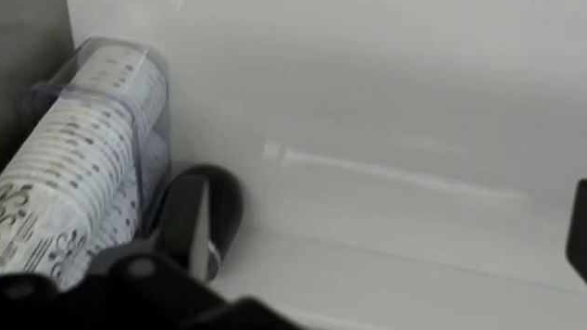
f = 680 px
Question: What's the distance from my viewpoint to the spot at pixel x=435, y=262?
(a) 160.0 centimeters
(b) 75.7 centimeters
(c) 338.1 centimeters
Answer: b

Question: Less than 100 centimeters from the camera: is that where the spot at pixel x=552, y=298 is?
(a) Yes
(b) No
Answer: a

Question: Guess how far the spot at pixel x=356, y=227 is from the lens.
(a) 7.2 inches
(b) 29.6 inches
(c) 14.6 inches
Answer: b

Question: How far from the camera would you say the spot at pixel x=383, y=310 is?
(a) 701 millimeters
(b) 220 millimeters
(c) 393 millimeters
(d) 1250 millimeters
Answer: a

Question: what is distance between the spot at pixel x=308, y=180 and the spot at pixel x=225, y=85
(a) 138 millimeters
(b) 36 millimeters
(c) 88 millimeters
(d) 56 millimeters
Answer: a

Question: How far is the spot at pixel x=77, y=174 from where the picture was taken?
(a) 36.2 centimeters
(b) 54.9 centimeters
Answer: b

